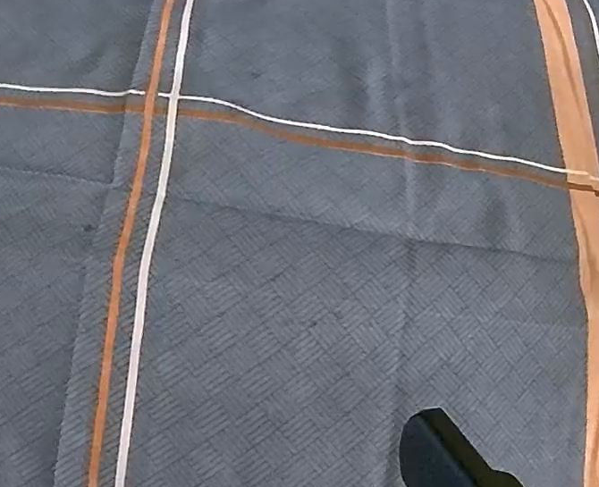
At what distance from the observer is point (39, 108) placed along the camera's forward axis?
21.5 cm

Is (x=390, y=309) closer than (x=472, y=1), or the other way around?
(x=390, y=309)

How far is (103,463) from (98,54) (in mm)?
176

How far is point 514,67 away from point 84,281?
237 millimetres

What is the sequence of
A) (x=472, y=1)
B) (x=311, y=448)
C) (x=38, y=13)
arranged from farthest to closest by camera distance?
(x=472, y=1) > (x=38, y=13) > (x=311, y=448)

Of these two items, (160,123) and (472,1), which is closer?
(160,123)

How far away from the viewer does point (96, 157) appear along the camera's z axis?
0.212 metres

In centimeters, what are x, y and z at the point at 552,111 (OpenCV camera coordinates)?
(13.7, -6.7, 26.5)

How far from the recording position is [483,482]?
0.085 metres

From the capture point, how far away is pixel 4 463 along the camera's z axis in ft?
0.541

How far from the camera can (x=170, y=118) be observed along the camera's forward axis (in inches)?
8.79

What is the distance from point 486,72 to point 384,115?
0.069 m

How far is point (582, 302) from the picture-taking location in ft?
0.759

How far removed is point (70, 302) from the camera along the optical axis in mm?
191

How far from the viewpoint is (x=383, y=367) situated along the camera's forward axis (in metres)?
0.204

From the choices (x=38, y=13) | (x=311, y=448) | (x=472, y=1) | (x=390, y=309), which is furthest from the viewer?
(x=472, y=1)

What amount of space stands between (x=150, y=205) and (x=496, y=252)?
0.147 m

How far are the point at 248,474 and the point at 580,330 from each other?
0.158 meters

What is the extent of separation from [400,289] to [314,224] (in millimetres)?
43

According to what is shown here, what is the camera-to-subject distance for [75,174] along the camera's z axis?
0.682 ft

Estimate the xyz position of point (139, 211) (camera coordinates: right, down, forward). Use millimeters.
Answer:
(-62, -13, 208)

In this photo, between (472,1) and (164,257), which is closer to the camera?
(164,257)

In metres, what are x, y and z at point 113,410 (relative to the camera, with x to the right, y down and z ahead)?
(-0.064, 0.060, 0.180)
